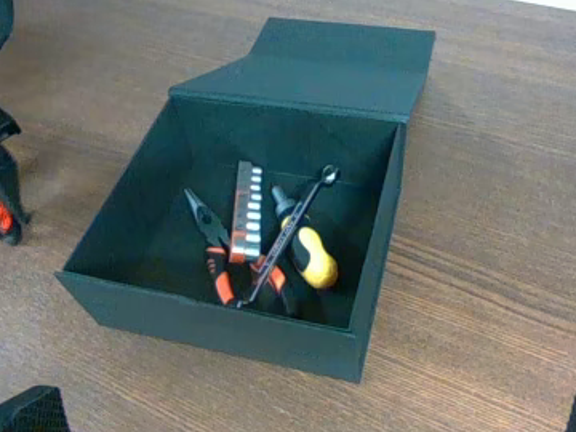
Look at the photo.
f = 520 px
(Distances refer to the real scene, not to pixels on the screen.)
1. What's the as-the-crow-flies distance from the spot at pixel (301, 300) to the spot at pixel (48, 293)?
209 millimetres
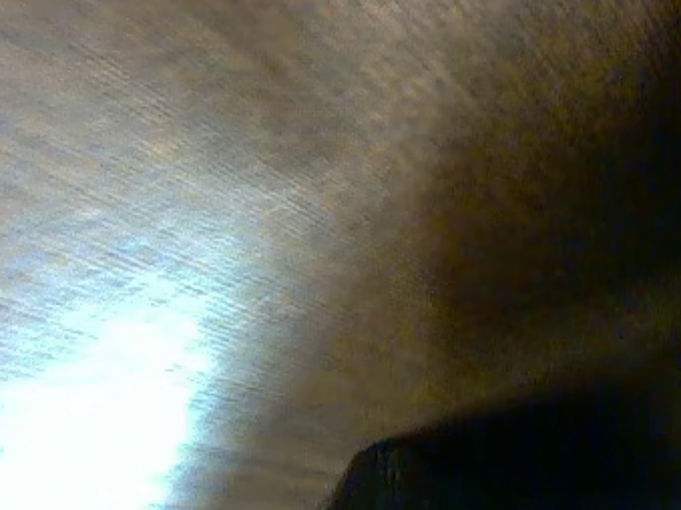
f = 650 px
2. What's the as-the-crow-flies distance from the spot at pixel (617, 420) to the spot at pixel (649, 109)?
100 millimetres
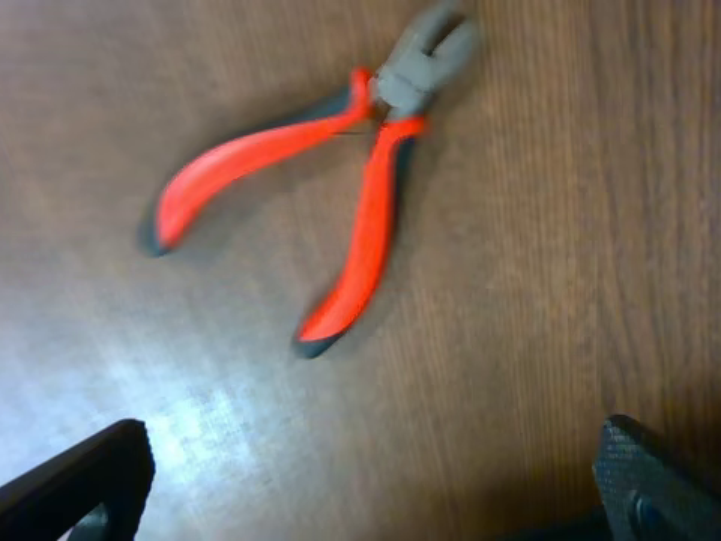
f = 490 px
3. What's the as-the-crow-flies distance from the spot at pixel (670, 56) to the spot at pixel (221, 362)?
168 millimetres
